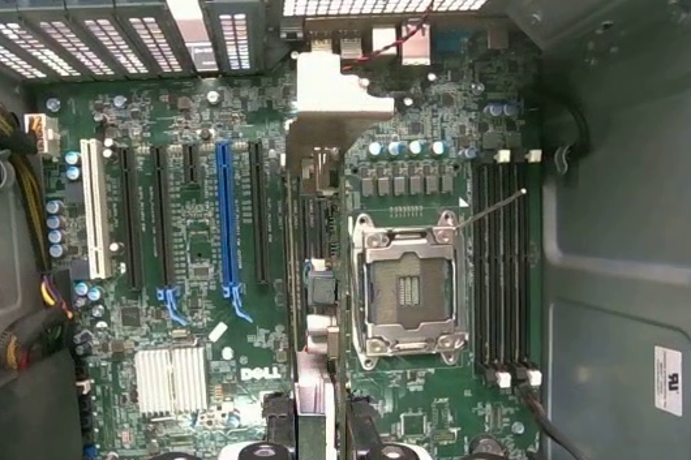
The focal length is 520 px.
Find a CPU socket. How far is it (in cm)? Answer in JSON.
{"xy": [407, 274], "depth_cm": 33.4}
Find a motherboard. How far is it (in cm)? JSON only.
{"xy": [209, 265], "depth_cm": 33.1}
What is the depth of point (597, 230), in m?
0.287
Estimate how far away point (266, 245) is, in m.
0.330
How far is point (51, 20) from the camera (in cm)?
22.3
